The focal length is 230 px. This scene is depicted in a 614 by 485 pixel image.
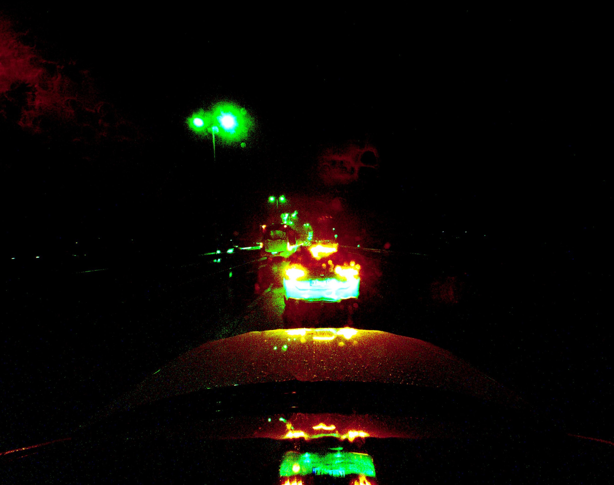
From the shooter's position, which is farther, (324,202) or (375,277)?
(375,277)

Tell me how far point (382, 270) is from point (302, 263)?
811 cm

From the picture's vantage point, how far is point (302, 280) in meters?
4.80

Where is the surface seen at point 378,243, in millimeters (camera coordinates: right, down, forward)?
(10393, 390, 35449)

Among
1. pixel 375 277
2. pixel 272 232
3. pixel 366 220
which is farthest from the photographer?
pixel 366 220

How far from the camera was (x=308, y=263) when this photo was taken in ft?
15.9

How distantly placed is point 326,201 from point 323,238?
773 millimetres

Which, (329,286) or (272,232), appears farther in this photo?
(272,232)

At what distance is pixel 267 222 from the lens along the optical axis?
18.8m

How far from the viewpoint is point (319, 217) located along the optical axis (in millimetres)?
4804

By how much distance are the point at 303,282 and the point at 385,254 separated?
680 inches

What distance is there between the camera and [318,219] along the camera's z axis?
194 inches

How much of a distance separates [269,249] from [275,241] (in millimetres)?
781

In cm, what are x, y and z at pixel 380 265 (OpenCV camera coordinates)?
(433, 148, 1431)

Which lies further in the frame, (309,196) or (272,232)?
(272,232)

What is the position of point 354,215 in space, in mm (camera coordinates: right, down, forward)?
(9238, -5383, 49207)

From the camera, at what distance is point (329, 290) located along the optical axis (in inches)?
185

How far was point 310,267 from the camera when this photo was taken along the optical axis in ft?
15.8

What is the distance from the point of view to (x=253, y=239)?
2717 inches

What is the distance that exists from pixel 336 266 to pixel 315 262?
450 millimetres

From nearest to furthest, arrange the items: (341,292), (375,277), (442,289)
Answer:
(341,292) → (442,289) → (375,277)

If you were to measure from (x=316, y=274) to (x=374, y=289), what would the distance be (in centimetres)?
322

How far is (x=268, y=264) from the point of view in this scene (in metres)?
18.9
